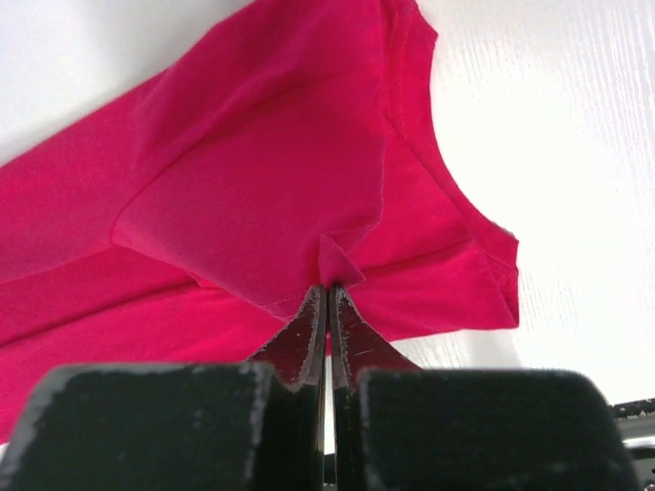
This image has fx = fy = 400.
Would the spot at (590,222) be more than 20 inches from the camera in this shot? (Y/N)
N

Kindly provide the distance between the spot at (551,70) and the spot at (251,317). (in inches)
11.1 inches

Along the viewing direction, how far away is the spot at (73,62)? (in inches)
11.3 inches

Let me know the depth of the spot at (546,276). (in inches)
11.4 inches

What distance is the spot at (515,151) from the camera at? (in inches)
10.2 inches

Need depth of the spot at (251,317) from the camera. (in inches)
13.5 inches

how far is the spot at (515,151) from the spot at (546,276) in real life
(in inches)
3.8 inches

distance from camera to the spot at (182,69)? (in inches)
9.9 inches

